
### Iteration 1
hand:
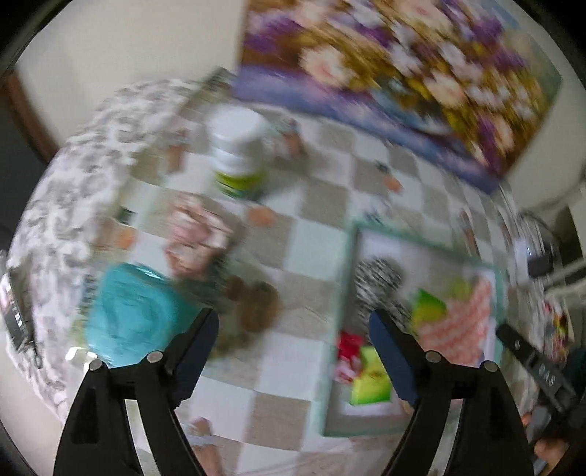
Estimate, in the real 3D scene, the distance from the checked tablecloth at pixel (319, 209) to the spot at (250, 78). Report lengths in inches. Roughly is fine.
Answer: approx. 11 inches

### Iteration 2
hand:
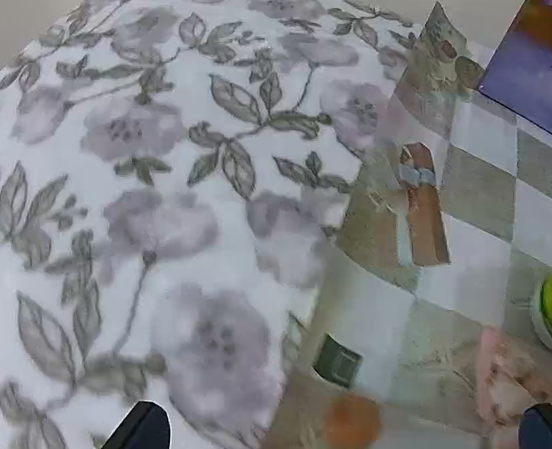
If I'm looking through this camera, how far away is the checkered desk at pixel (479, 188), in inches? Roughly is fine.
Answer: approx. 11 inches
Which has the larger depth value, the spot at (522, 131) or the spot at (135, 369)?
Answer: the spot at (522, 131)
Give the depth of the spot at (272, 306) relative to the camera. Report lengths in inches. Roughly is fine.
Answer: approx. 9 inches
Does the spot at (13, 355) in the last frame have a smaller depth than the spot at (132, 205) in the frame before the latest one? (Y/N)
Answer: Y
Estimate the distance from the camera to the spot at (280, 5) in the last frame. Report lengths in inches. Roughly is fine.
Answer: approx. 14 inches

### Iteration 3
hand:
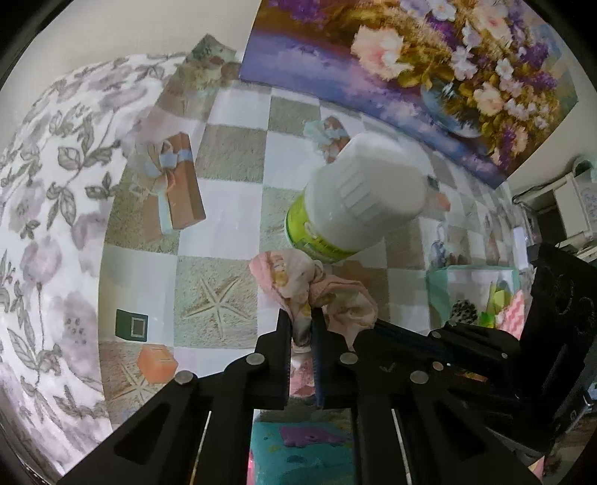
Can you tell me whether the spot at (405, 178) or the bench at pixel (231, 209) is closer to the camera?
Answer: the spot at (405, 178)
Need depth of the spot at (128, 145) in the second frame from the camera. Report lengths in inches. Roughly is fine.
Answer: approx. 10 inches
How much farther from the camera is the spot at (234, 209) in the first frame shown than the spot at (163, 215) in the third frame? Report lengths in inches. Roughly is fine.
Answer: 4 inches
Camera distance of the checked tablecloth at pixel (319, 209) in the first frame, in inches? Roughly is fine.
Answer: approx. 11 inches
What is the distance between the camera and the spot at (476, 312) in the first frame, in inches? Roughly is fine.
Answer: approx. 8 inches
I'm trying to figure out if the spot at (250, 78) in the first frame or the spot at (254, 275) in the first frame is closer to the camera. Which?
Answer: the spot at (254, 275) in the first frame
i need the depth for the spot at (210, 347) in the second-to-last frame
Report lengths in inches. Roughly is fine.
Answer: approx. 8 inches
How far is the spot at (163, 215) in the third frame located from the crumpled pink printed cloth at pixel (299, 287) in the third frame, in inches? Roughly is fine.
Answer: approx. 5 inches
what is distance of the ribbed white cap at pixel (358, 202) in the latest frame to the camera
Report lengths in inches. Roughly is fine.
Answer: approx. 4 inches
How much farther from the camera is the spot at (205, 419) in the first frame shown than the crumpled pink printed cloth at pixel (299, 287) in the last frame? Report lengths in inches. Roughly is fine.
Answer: 2 inches
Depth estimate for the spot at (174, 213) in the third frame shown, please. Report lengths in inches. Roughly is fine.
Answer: approx. 6 inches
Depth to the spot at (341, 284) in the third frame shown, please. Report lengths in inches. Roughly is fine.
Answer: approx. 5 inches
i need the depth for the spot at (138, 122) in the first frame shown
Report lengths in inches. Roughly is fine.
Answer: approx. 12 inches
